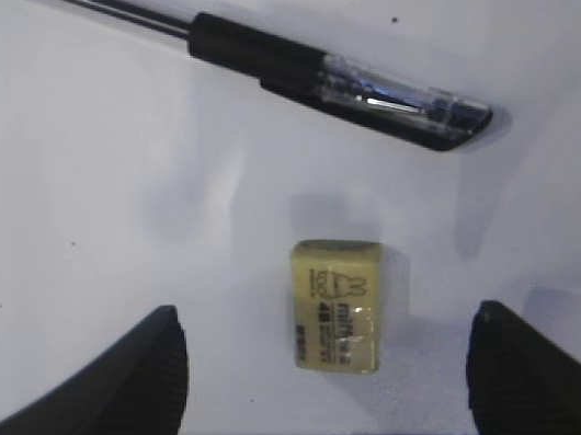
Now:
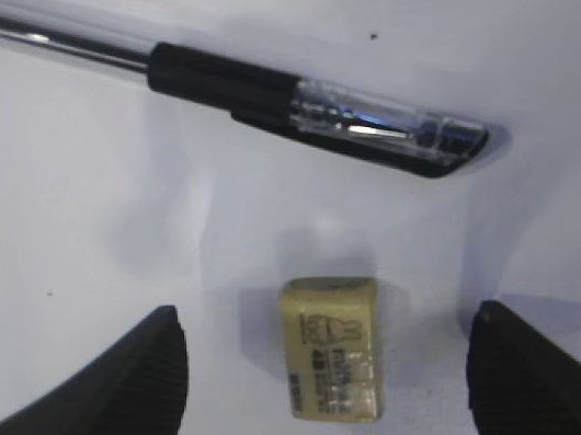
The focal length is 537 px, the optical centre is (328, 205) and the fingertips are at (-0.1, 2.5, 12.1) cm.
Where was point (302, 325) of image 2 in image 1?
[311, 280]
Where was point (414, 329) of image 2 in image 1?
[413, 292]
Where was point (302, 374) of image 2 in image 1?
[307, 325]
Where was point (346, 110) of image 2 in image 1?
[367, 84]
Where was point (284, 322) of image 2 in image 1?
[295, 276]
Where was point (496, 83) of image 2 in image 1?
[501, 69]
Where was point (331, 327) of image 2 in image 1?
[338, 282]
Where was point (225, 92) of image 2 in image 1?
[257, 61]
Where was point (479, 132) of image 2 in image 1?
[484, 111]
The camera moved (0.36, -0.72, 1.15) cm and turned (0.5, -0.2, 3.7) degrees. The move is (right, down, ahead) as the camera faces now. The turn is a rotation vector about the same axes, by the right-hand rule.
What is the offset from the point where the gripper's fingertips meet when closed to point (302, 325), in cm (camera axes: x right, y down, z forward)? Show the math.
Same point in image 1: (311, 280)
Lens distortion: small
Without the rotation = (311, 280) rotated by (-0.5, 0.2, -3.7) degrees = (318, 286)
Disparity in y = 286 - 325 = -39 px
Pixels from centre = 286 - 205 = 81 px
Depth = (focal length * move down - pixels from centre * move ahead) / disparity = (537 * (-0.72) - 81 * 1.15) / (-39) = (-386.64 - 93.15) / (-39) = -479.79 / (-39) = 12.3 cm
Right of the camera = (x - centre x) * depth / focal length = (302 - 328) * 12.3 / 537 = -0.6 cm
Down from the camera = (y - centre y) * depth / focal length = (325 - 205) * 12.3 / 537 = 2.7 cm
From the fingertips = (right, down, depth) - fingertips = (-0.6, 2.7, 12.3) - (-0.1, 2.5, 12.1) = (-0.5, 0.2, 0.2) cm
Between the fingers? yes
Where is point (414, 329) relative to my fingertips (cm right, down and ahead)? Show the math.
Same point in image 1: (413, 292)
Lens distortion: small
Without the rotation = (413, 292) rotated by (-0.5, 0.2, -3.7) degrees = (421, 291)
Disparity in y = 291 - 329 = -38 px
Pixels from centre = 291 - 205 = 86 px
Depth = (focal length * move down - pixels from centre * move ahead) / disparity = (537 * (-0.72) - 86 * 1.15) / (-38) = (-386.64 - 98.9) / (-38) = -485.54 / (-38) = 12.8 cm
Right of the camera = (x - centre x) * depth / focal length = (414 - 328) * 12.8 / 537 = 2.0 cm
Down from the camera = (y - centre y) * depth / focal length = (329 - 205) * 12.8 / 537 = 3.0 cm
From the fingertips = (right, down, depth) - fingertips = (2.0, 3.0, 12.8) - (-0.1, 2.5, 12.1) = (2.1, 0.5, 0.7) cm
Between the fingers? maybe
